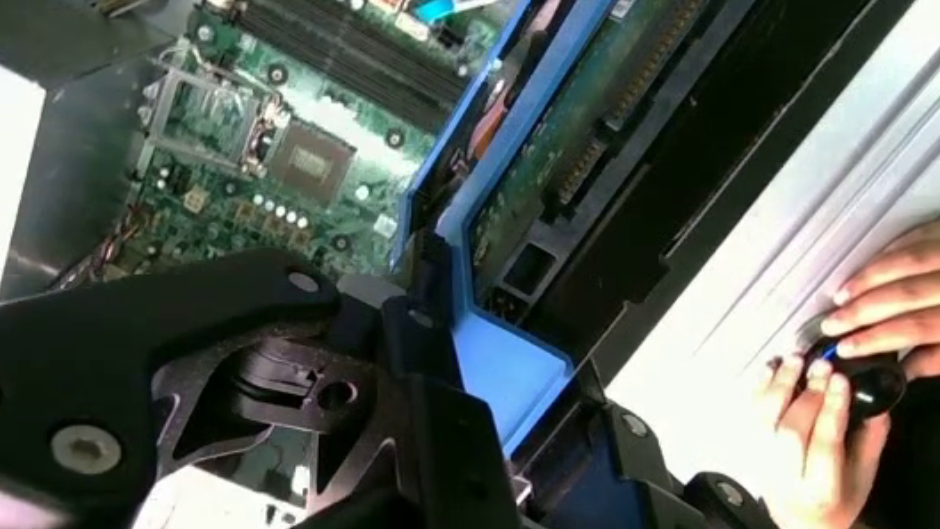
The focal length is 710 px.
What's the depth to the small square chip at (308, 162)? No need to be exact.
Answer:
Somewhere near 42 cm.
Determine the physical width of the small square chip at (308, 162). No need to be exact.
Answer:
My estimate is 4 cm.
